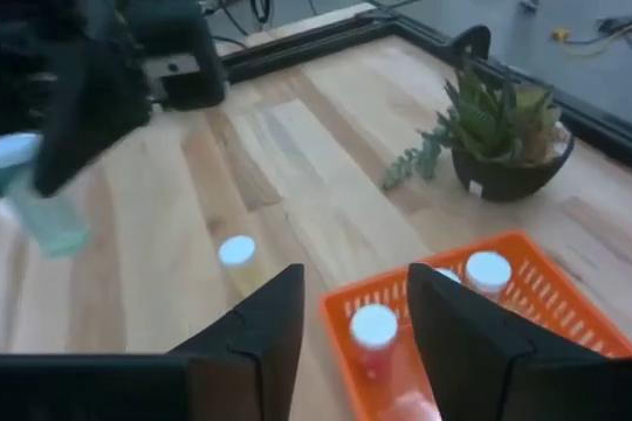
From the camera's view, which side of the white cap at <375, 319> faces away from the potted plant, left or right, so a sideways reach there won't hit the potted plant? left
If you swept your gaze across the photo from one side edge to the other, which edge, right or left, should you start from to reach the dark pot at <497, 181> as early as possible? right
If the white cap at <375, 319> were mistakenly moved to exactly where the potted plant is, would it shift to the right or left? right
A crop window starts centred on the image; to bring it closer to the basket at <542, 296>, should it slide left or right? right
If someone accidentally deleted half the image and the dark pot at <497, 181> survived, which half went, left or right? left
